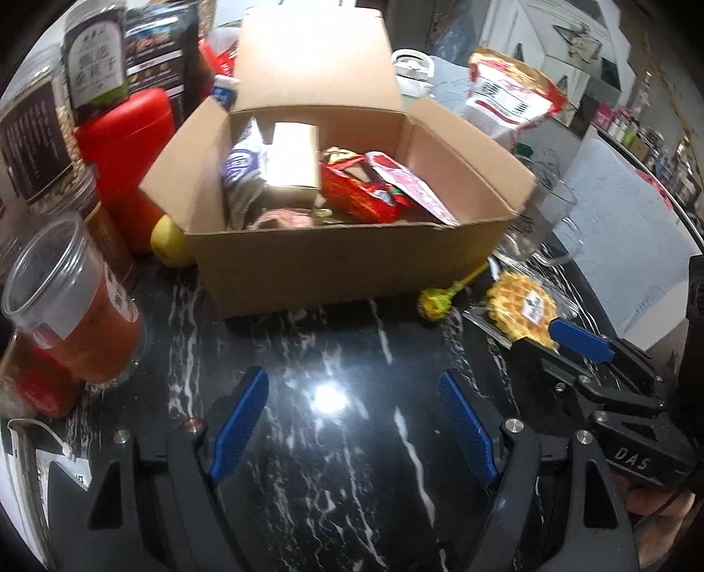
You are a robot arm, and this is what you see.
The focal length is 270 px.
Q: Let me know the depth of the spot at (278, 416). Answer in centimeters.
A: 15.8 cm.
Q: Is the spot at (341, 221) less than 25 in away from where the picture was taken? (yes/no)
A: Yes.
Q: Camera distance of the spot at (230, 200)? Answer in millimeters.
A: 216 mm.
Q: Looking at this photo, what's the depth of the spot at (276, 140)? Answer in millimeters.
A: 224 mm.
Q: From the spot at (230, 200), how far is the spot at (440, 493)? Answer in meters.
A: 0.285 m.
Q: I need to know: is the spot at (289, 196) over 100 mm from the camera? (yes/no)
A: Yes.
